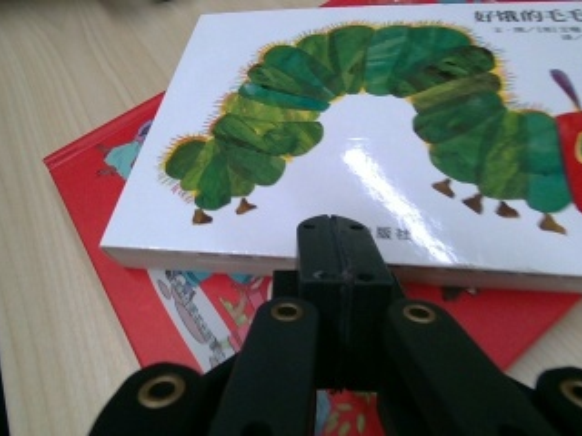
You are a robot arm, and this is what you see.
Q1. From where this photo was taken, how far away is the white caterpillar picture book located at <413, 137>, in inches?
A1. 5.2

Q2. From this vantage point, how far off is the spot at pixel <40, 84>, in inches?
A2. 8.8

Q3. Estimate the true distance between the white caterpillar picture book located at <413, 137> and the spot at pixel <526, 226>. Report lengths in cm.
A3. 4.5

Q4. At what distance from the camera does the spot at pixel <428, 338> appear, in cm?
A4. 6.2

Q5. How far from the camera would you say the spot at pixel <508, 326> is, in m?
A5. 0.110

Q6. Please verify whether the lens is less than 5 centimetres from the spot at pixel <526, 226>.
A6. no

